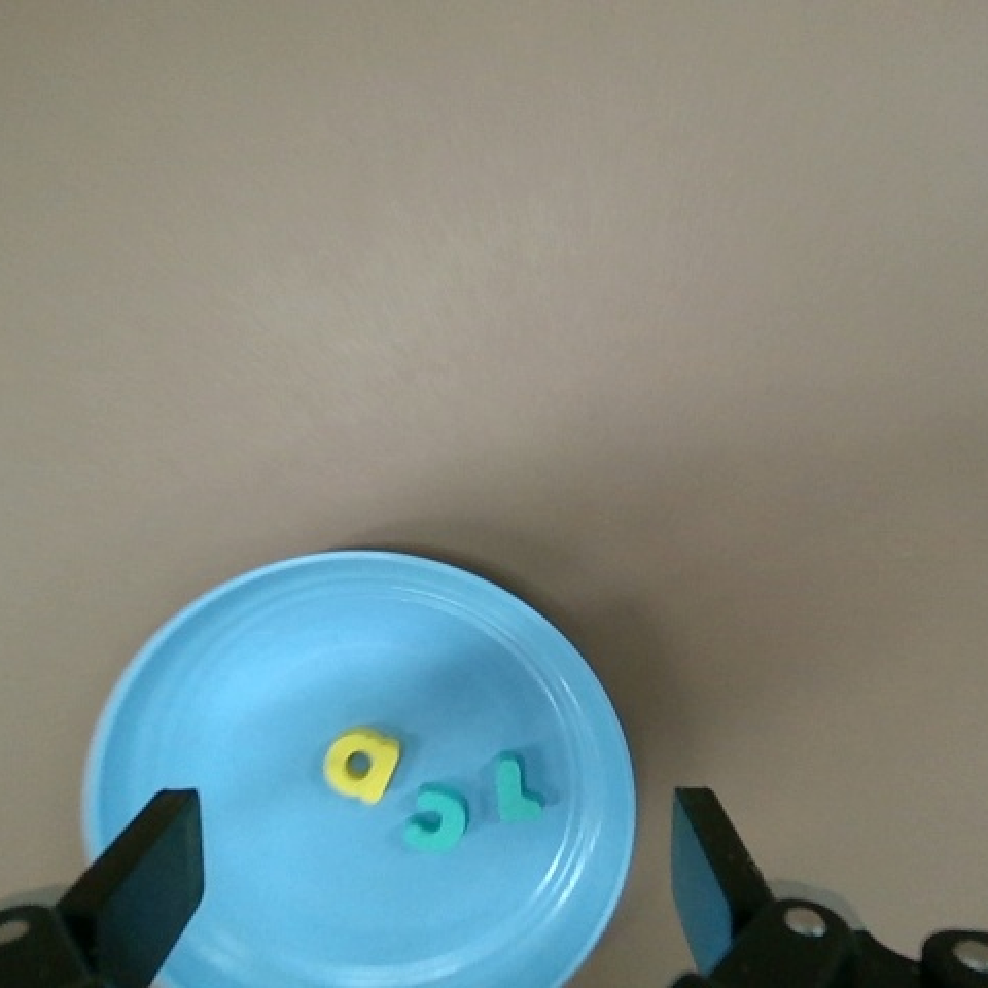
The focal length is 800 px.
[INFO] side shift to align with the blue plate located at (x=237, y=680) (metres): left 0.084
[INFO] end effector advance needed to reach the blue plate located at (x=237, y=680) (metres): 0.133
